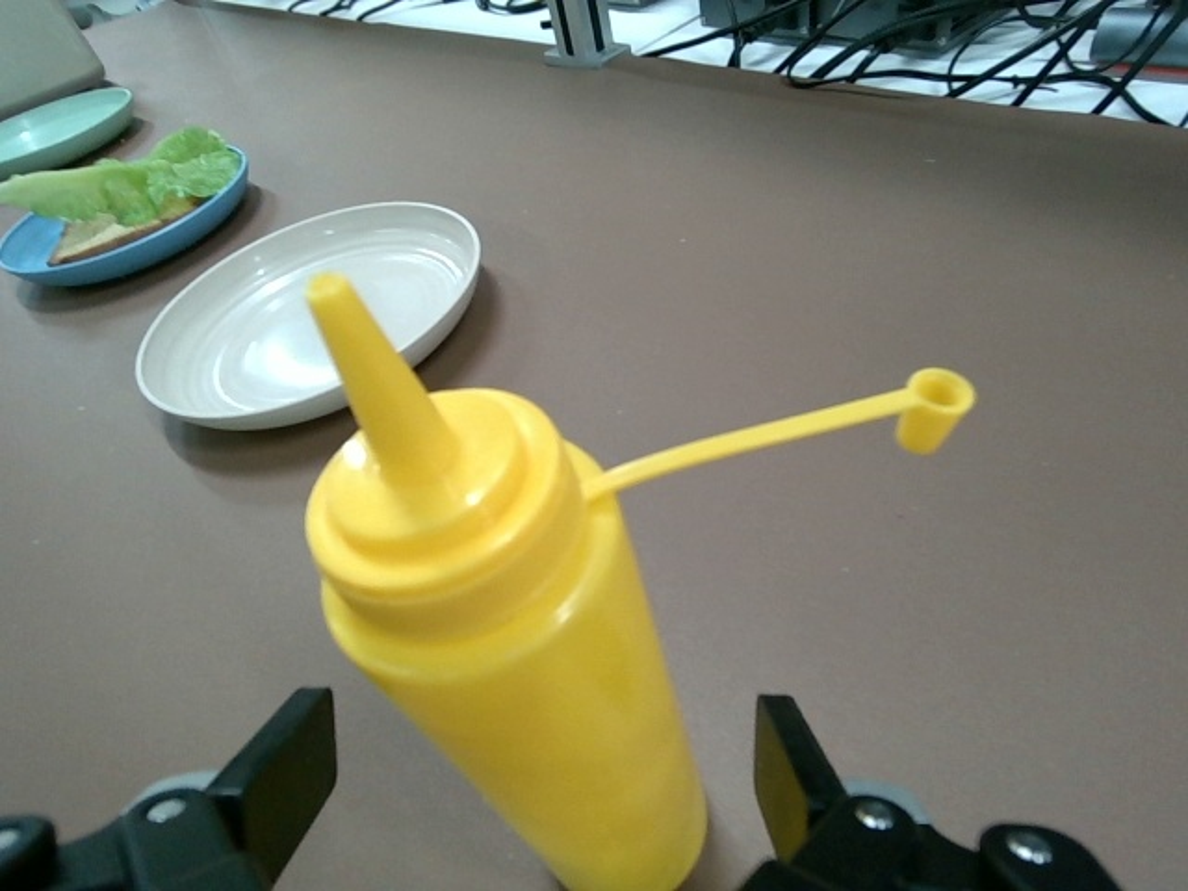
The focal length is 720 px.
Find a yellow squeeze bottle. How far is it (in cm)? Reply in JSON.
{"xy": [485, 594], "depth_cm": 9.1}
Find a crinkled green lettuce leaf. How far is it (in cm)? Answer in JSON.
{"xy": [192, 162], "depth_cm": 57.2}
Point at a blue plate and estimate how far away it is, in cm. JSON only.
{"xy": [26, 249], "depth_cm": 56.1}
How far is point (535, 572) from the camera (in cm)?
9.4
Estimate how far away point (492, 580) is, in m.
0.091
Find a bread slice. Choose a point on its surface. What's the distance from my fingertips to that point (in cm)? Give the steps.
Where the fingertips would meet: pixel (551, 710), depth ≈ 16.4 cm
Bread slice: pixel (84, 240), depth ≈ 54.0 cm
Ahead = object depth - fingertip depth = 54.0 - 16.4 = 37.6 cm
Right of the fingertips ≈ -38.0 cm
Down from the fingertips ≈ -21.8 cm
Total distance = sqrt(ahead^2 + right^2 + down^2) = sqrt(37.6^2 + (-38.0)^2 + (-21.8)^2) = 57.7 cm
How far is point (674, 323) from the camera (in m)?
0.361
